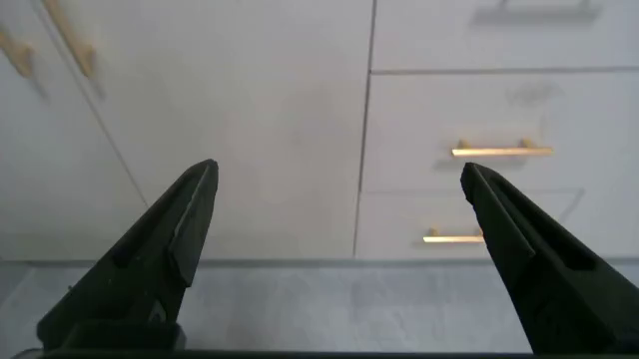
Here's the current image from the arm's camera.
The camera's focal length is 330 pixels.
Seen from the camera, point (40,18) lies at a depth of 435 mm.
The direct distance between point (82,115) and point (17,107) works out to 98 mm.
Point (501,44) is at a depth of 458 mm.
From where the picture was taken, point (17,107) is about 538 mm away.
